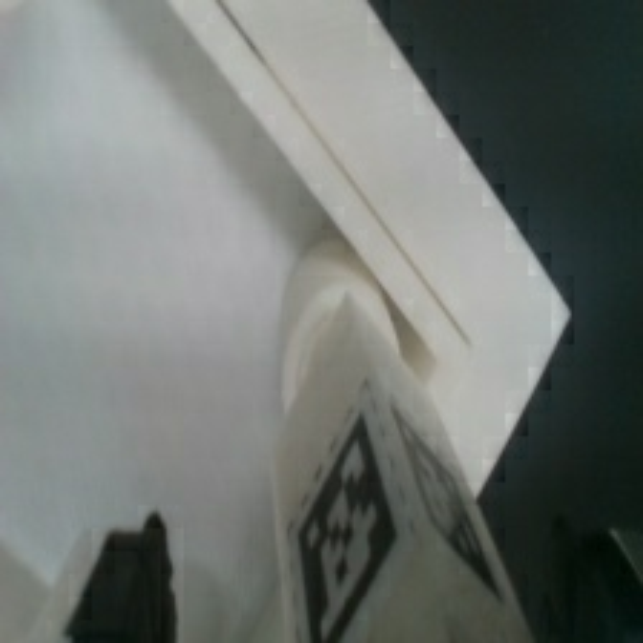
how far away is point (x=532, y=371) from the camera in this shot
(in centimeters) Around 12.7 cm.
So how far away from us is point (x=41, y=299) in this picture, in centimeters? Around 14.2 cm.
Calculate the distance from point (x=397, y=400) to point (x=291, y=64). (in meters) Around 0.050 m.
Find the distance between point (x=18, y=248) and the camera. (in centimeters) Around 13.8 cm.
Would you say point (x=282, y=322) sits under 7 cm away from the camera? No.
